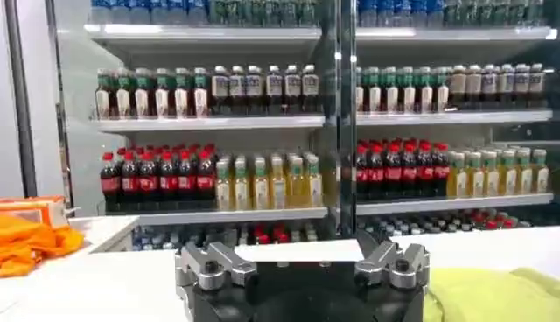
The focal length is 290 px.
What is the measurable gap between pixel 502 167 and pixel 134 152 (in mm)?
1540

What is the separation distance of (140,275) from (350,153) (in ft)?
2.531

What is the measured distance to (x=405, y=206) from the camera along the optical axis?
116.4 cm

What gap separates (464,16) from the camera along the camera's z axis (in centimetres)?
122.0

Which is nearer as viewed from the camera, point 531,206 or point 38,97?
point 531,206

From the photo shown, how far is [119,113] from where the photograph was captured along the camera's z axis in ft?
3.568

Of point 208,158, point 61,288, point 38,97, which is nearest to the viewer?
point 61,288

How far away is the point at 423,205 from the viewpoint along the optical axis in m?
1.172

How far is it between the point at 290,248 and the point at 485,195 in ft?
3.486

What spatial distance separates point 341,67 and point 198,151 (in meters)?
0.646

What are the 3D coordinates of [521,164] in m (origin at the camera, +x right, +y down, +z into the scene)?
(1.033, 0.001, 1.231)

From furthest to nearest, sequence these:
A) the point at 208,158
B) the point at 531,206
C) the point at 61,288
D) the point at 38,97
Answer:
the point at 38,97 > the point at 531,206 > the point at 208,158 > the point at 61,288

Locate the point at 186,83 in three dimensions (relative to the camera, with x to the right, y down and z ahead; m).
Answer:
(-0.361, -0.311, 1.106)

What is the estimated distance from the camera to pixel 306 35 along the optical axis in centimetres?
114.9

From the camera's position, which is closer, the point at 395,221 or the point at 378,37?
the point at 378,37

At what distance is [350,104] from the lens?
40.63 inches

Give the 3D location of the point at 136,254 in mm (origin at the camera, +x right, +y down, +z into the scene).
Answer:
(-290, 180, 579)

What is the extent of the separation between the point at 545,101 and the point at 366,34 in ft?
2.771

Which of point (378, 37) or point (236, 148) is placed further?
point (236, 148)

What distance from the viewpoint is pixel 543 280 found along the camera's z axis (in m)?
0.423

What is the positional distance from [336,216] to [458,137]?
0.956 meters

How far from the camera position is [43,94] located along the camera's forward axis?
1.684 m

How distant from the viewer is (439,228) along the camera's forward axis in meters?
1.265
